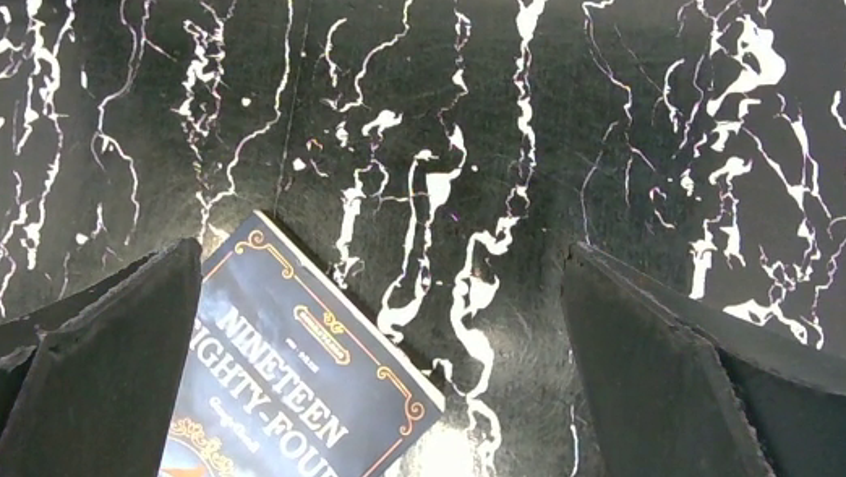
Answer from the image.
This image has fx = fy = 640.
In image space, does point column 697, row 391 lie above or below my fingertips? In the photo, point column 697, row 391 is below the fingertips.
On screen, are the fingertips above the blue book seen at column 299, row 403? Yes.
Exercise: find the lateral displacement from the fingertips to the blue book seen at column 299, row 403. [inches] For the blue book seen at column 299, row 403: 1.6 inches left.
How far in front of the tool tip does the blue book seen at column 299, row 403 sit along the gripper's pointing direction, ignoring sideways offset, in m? Around 0.041 meters to go.
